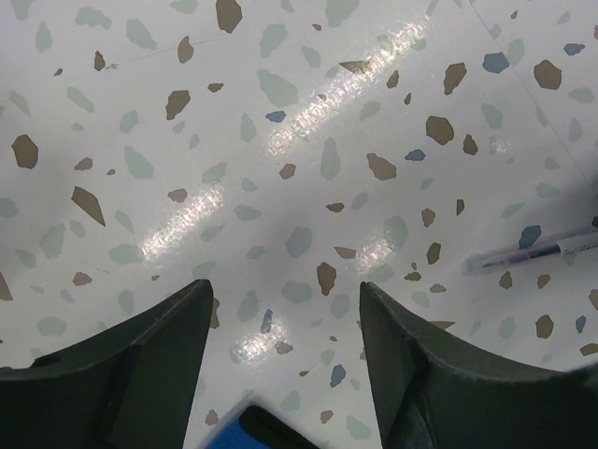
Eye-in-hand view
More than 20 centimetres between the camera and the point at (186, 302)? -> No
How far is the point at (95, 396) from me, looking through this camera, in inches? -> Close to 2.5 inches.
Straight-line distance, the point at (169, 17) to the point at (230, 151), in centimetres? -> approx 8.0 centimetres
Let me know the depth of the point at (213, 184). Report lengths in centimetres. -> 21.4 centimetres, roughly.
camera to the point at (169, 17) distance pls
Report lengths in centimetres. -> Depth: 20.0 centimetres.
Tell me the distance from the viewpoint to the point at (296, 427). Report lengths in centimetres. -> Estimated at 23.8 centimetres.
